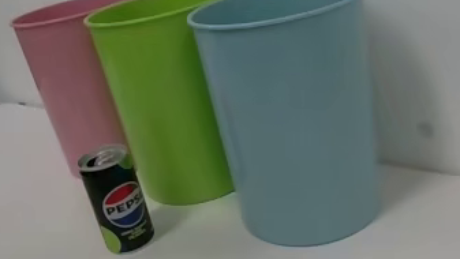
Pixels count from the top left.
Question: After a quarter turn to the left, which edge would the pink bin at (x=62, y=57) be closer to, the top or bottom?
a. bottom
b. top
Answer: a. bottom

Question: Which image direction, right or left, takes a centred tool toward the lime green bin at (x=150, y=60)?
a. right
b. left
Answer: b. left

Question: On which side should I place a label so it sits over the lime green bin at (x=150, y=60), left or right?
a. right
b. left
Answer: b. left

